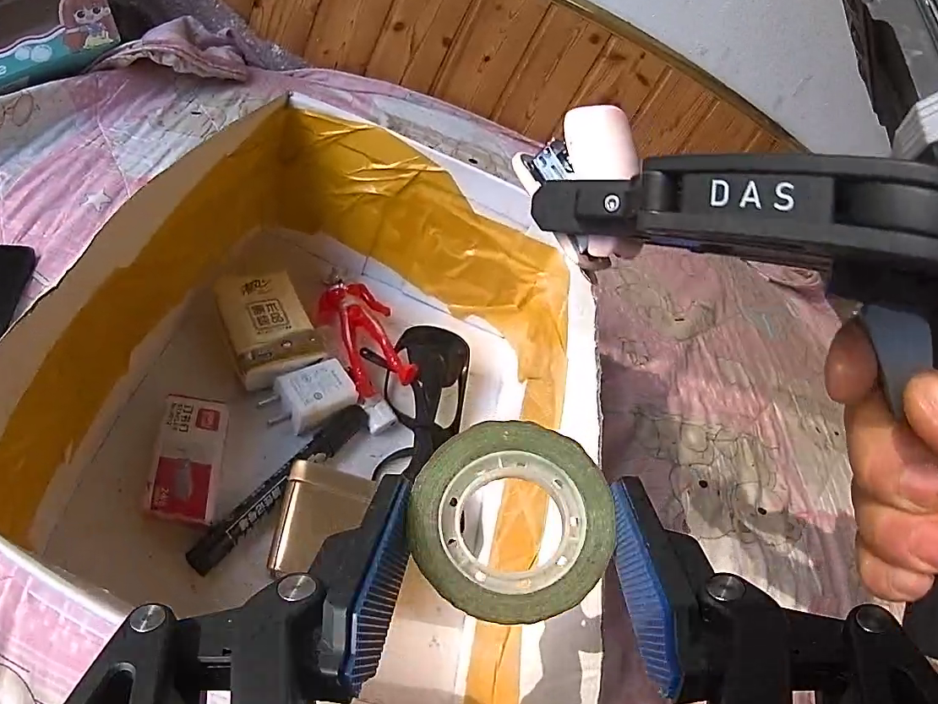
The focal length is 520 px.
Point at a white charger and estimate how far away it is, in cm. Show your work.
Pixel: (313, 398)
Opposite edges: (292, 371), (322, 423)
Apparent size = √((322 - 292)² + (423 - 371)²) = 60 px
Real size ≈ 3.4 cm
Depth = focal length × real size / apparent size = 520 × 3.4 / 60 = 29.5 cm
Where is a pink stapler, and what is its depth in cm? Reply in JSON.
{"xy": [600, 144], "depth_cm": 17.3}
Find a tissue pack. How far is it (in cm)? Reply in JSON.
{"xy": [266, 322], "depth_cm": 28.5}
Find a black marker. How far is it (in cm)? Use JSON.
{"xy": [269, 493], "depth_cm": 23.7}
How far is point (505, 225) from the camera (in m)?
0.346
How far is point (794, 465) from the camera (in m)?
0.497
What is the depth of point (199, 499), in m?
0.211
